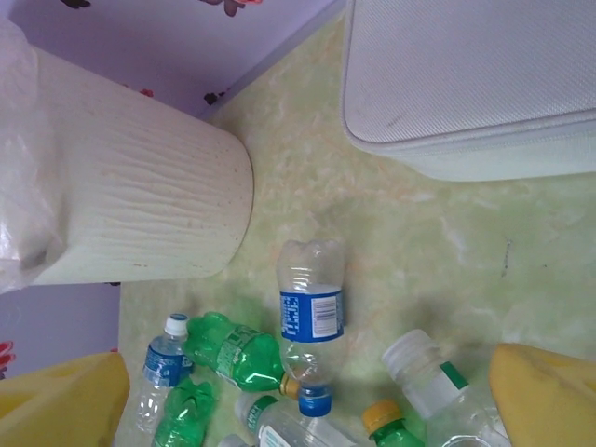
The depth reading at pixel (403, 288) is 0.31 m.
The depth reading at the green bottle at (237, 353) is 0.37 m.
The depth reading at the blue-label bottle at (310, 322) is 0.31 m.
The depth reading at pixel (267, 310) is 0.43 m.
